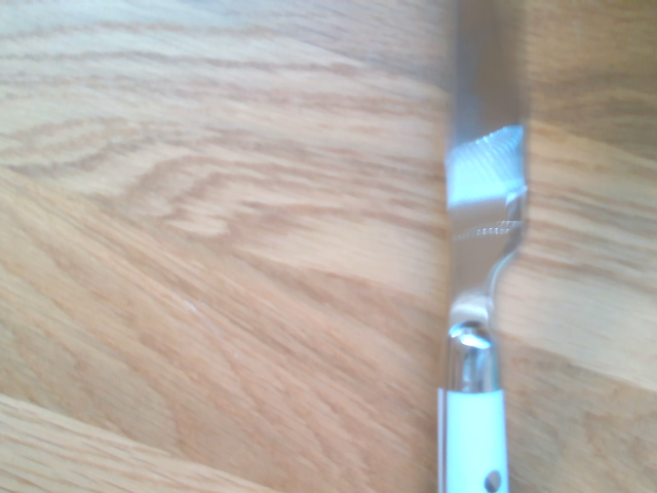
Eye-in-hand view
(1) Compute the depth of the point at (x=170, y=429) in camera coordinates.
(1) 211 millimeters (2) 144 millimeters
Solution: 2
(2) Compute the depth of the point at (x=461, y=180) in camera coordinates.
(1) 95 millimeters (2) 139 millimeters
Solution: 2
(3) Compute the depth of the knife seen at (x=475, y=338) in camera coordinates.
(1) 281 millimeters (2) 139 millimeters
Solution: 2
